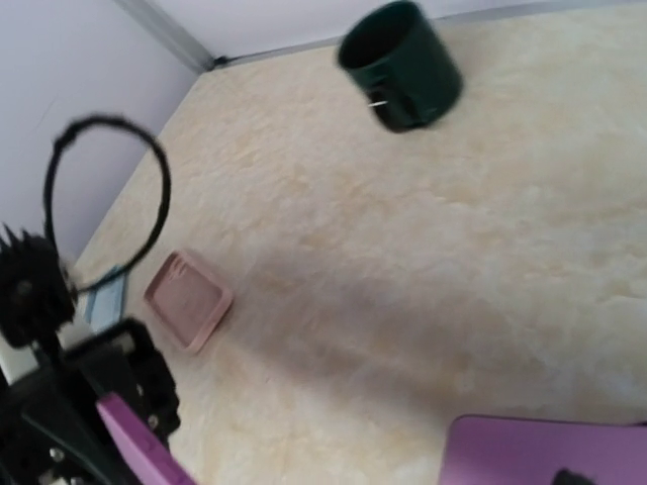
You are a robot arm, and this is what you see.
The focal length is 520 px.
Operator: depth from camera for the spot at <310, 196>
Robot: about 0.506 m
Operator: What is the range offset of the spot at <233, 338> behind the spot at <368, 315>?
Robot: about 0.082 m
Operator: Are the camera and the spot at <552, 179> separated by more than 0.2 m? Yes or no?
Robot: yes
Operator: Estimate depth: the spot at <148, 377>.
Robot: about 0.266 m
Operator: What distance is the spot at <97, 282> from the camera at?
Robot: about 0.711 m
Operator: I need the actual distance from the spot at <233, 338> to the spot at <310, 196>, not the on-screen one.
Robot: about 0.157 m
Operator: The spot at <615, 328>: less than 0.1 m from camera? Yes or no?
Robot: no
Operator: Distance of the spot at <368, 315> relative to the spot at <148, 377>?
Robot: about 0.176 m
